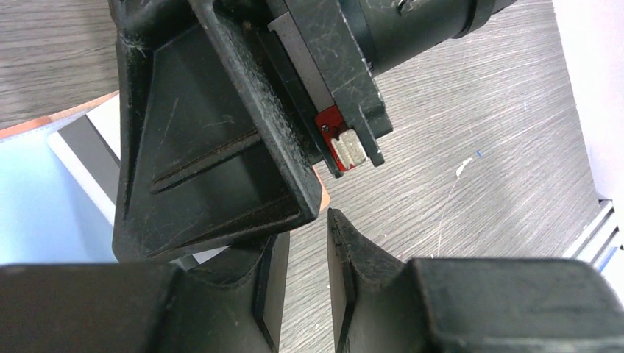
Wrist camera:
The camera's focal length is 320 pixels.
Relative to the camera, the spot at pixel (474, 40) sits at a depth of 306 mm.
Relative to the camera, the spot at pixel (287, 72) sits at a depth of 88 mm.
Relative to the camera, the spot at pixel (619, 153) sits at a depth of 430 mm.
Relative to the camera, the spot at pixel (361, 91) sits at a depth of 73 mm.
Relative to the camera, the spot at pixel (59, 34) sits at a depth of 134 mm.
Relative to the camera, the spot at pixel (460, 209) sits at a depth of 270 mm.
